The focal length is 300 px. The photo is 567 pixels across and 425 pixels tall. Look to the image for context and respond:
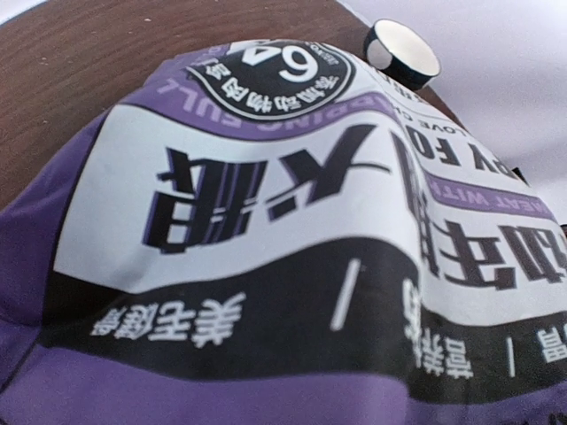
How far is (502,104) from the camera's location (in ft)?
1.32

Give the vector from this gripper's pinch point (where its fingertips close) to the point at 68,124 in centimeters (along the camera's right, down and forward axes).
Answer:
(-21.1, -14.5, 12.4)

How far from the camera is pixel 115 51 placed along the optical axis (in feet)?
0.84

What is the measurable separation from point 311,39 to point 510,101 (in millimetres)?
352

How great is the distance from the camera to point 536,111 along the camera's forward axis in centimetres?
36.2

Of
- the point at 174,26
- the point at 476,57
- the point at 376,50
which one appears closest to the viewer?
the point at 174,26

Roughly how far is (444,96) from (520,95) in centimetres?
14.6

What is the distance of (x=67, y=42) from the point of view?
9.37 inches

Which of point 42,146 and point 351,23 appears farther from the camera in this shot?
point 351,23

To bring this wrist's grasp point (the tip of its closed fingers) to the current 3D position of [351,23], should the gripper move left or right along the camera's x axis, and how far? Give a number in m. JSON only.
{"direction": "right", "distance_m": 0.099}

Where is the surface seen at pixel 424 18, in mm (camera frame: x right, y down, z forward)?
(234, -357, 405)

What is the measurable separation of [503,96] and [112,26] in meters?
0.60

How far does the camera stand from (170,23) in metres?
0.29

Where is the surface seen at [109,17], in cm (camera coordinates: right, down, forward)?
(-23.0, -25.8, 26.7)

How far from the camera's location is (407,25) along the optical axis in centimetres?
43.3

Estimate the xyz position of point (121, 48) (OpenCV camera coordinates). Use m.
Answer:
(-0.192, -0.196, 0.260)

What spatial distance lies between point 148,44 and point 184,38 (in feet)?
0.14

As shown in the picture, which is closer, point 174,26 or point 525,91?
point 174,26

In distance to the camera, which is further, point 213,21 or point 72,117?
point 213,21

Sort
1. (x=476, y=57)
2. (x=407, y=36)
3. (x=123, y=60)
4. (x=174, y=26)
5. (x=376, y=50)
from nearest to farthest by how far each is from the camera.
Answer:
(x=123, y=60) < (x=174, y=26) < (x=376, y=50) < (x=407, y=36) < (x=476, y=57)

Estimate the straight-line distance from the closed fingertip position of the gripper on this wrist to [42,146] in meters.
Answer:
0.28

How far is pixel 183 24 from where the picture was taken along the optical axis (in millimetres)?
299

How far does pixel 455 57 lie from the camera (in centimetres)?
41.3

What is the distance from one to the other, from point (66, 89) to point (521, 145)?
674 millimetres

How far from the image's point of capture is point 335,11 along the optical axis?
41.5 cm

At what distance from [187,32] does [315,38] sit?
0.18 m
